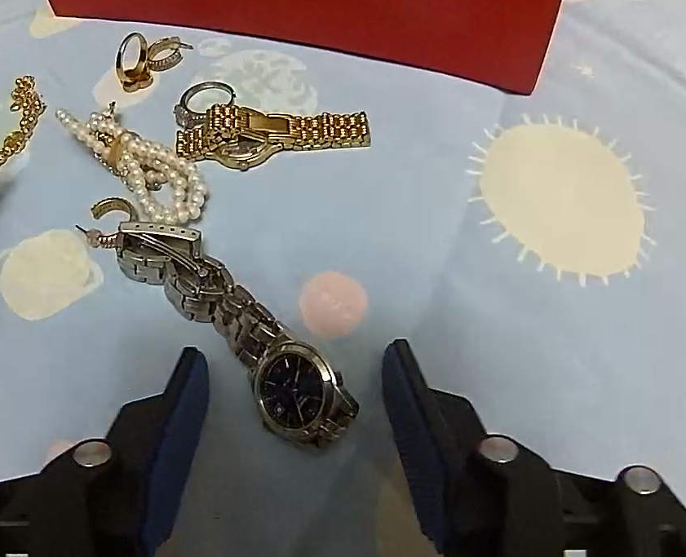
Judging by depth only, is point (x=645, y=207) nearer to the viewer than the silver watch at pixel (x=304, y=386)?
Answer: nope
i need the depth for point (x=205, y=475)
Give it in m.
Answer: 0.116m
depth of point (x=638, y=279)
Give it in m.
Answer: 0.140m
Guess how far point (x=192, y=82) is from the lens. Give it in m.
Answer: 0.179m
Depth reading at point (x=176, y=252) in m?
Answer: 0.136m
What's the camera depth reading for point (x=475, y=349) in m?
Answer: 0.131m
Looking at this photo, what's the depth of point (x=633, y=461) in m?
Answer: 0.115m
